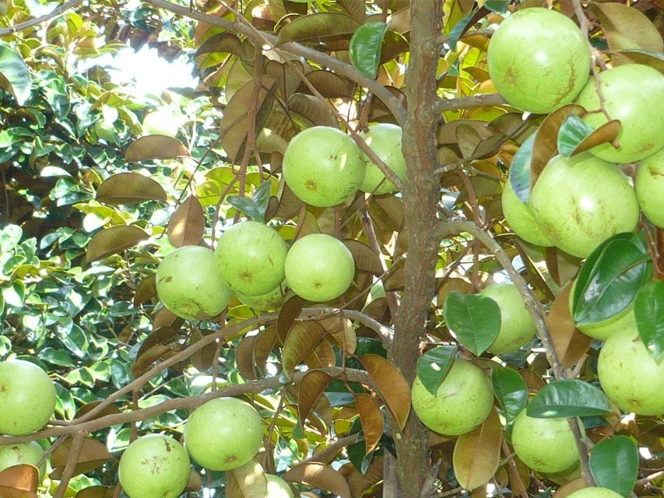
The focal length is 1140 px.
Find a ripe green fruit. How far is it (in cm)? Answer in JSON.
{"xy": [583, 202], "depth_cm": 84.0}
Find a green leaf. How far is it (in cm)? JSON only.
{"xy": [610, 278], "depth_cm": 84.0}
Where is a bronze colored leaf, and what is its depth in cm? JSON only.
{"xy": [566, 331], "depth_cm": 97.2}
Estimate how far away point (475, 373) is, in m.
1.085
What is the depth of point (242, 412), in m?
1.162
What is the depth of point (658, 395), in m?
0.873
